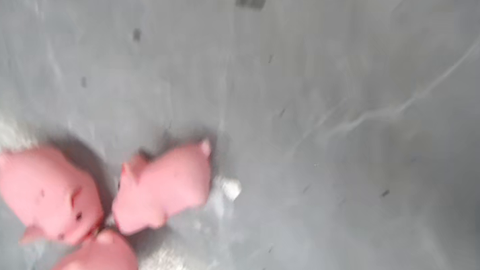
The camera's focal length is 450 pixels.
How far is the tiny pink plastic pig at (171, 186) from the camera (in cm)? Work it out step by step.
Actual size ≈ 4.1 cm
Edge pixels: (116, 199), (211, 177)
Apparent size = sqrt((211 - 116)^2 + (199 - 177)^2) = 98 px
Depth = focal length * actual size / apparent size = 450 * 4.1 / 98 = 18.8 cm
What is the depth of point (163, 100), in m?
0.217
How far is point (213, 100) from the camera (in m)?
0.217
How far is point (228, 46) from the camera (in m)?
0.216
